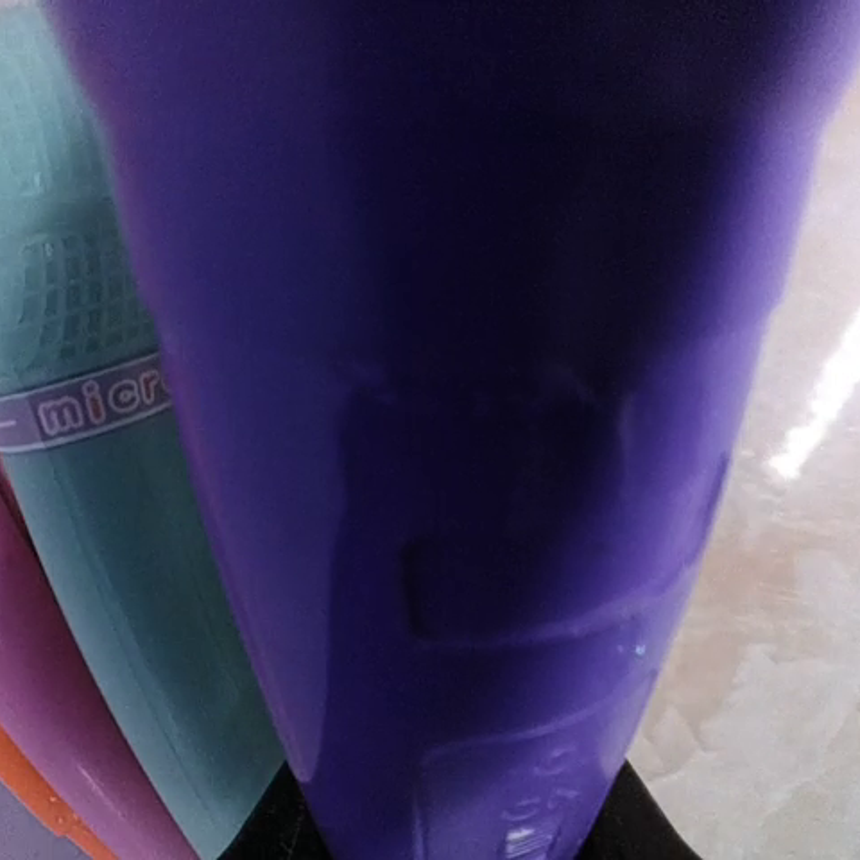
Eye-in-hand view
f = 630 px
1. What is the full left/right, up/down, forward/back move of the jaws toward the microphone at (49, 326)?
0.059 metres left, then 0.066 metres up, then 0.016 metres forward.
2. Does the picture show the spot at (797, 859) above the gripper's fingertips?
No.
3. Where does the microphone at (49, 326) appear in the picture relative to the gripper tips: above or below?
Above.
